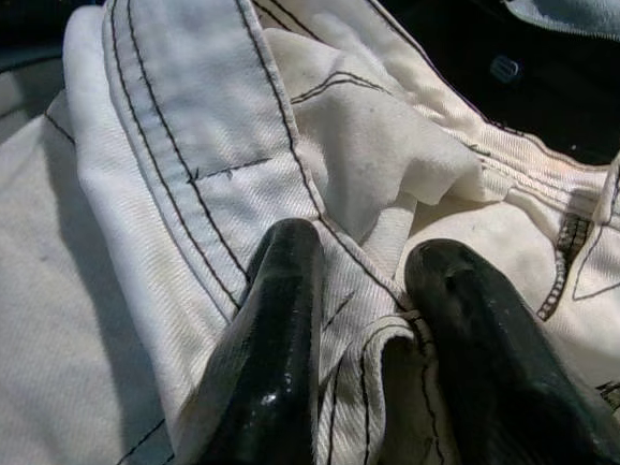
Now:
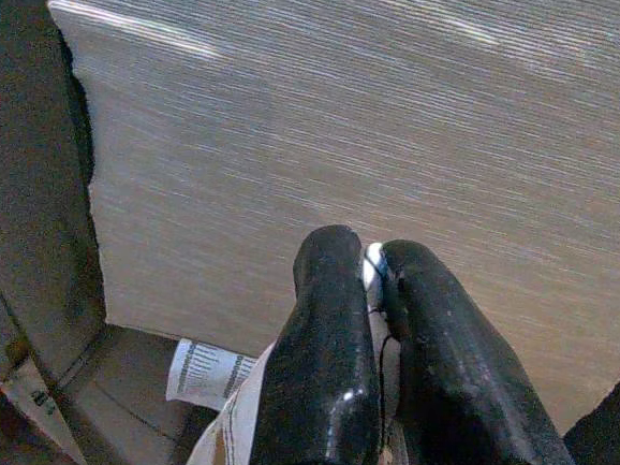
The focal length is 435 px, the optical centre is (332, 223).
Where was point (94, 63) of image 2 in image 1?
out of view
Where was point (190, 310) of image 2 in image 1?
out of view
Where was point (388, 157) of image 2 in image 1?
out of view
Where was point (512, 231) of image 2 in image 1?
out of view
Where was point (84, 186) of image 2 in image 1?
out of view
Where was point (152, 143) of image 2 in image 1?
out of view
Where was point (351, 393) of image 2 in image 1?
on the gripper
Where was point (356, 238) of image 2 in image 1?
on the gripper
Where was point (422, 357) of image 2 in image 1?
on the gripper
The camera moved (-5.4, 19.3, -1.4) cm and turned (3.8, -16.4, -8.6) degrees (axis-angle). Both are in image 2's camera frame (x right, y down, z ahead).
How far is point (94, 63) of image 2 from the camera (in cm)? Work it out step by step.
Match in image 1: out of view, so can't triangulate
Depth ≈ 20.0 cm
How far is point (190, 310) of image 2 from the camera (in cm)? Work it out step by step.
Match in image 1: out of view, so can't triangulate
Depth ≈ 27.9 cm
